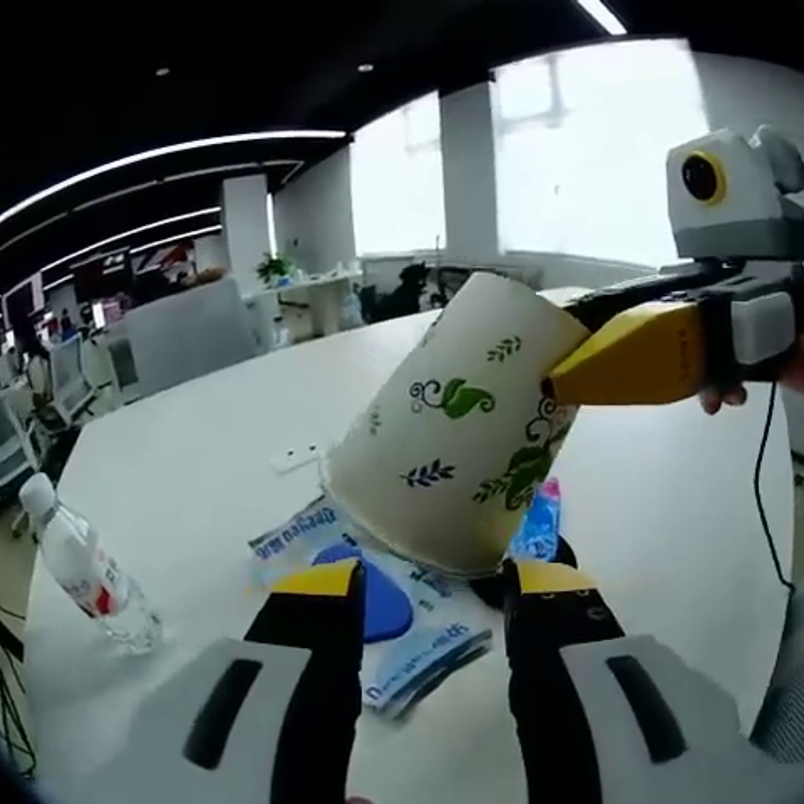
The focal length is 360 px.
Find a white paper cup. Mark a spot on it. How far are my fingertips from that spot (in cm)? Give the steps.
Where the fingertips would meet: at (416, 549), depth ≈ 12.4 cm
White paper cup: at (439, 469), depth ≈ 9.5 cm
Ahead = object depth − fingertip depth = 9.5 − 12.4 = -2.9 cm
Right of the fingertips ≈ 0.7 cm
Down from the fingertips ≈ -3.5 cm
Distance = √(ahead² + right² + down²) = √((-2.9)² + 0.7² + (-3.5)²) = 4.6 cm
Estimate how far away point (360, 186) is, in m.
3.725
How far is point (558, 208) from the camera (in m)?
2.171
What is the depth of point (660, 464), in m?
0.390
